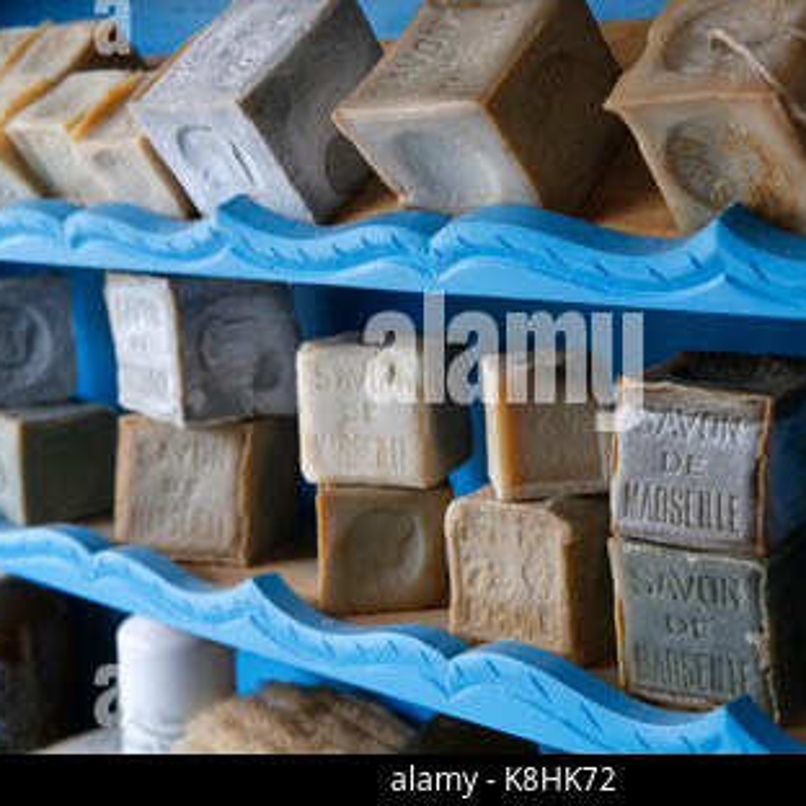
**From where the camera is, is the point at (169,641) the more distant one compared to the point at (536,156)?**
yes

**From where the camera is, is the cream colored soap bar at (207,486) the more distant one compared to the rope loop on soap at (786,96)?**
yes

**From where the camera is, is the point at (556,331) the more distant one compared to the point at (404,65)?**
yes

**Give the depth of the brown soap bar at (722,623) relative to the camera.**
The picture puts the brown soap bar at (722,623) at a depth of 79.3 cm.

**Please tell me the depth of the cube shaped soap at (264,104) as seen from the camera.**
Relative to the camera, the cube shaped soap at (264,104) sits at a depth of 84.9 cm.

